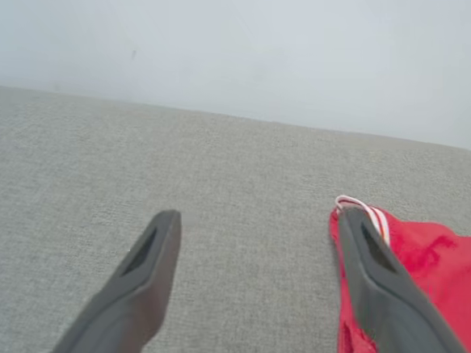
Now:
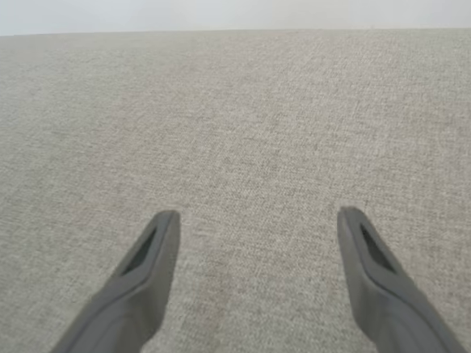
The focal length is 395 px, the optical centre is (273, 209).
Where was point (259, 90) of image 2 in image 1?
out of view
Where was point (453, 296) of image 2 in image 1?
[33, 282]
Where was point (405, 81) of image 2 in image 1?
[78, 154]
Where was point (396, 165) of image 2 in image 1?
[39, 211]
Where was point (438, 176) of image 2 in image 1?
[60, 218]
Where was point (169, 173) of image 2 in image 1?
out of view
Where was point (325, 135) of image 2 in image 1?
[3, 190]
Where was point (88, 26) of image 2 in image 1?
out of view
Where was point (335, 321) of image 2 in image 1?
out of view
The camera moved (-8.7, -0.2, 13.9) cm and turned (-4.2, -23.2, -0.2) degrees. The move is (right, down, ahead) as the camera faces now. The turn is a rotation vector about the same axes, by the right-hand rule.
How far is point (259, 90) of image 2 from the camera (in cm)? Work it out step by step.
Match in image 1: out of view, so can't triangulate
Depth ≈ 21.5 cm
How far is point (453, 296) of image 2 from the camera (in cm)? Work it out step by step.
Match in image 1: (33, 282)
Lens distortion: small
With the camera's turn undone = (33, 282) rotated by (4.2, 23.2, 0.2) degrees = (218, 244)
Parallax in x = 218 - 453 = -235 px
Pixels from centre = 218 - 273 = -55 px
Depth = (focal length · move right - pixels from centre · move ahead) / parallax = (395 · (-8.7) - (-55) · 13.9) / (-235) = (-3436.5 - (-764.5)) / (-235) = -2672 / (-235) = 11.4 cm
